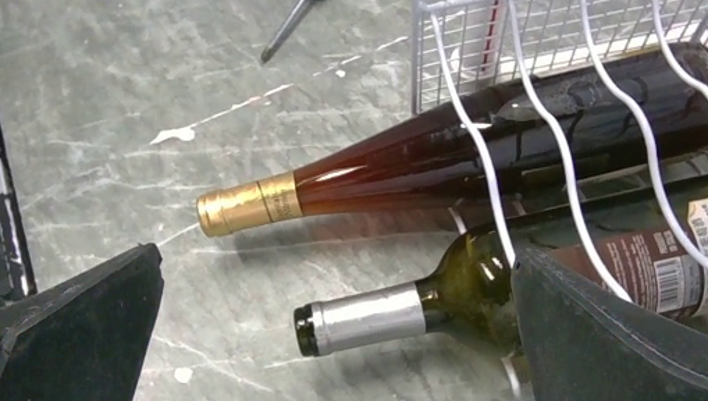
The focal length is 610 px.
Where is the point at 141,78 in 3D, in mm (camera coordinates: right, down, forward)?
(-169, -97, 476)

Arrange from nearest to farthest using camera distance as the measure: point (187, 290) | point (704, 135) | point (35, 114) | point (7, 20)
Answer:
point (704, 135), point (187, 290), point (35, 114), point (7, 20)

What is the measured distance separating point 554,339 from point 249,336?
28.7 cm

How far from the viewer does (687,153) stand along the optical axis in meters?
0.358

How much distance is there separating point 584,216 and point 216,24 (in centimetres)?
33.4

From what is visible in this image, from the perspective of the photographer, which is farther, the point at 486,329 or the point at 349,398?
the point at 349,398

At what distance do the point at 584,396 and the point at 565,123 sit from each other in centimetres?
26.8

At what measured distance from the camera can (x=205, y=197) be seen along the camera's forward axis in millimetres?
371

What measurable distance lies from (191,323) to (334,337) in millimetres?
113

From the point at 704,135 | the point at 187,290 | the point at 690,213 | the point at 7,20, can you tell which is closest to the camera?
the point at 690,213

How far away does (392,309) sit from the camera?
1.058 feet

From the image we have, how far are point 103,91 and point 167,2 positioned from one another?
10.0 cm

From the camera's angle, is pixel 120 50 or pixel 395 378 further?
pixel 120 50

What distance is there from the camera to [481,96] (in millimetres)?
359

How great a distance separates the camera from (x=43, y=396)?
3.82 inches

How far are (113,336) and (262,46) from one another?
39.2cm

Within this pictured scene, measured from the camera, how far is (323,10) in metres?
0.497

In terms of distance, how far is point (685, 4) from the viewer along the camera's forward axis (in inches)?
14.73

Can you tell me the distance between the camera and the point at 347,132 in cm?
44.1

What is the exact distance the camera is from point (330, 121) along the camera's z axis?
44.6 cm

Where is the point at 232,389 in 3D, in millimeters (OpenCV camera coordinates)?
(-73, 113, 365)

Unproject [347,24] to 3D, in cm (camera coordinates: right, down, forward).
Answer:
(-0.6, -14.3, 48.9)

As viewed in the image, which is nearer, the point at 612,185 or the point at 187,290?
the point at 612,185
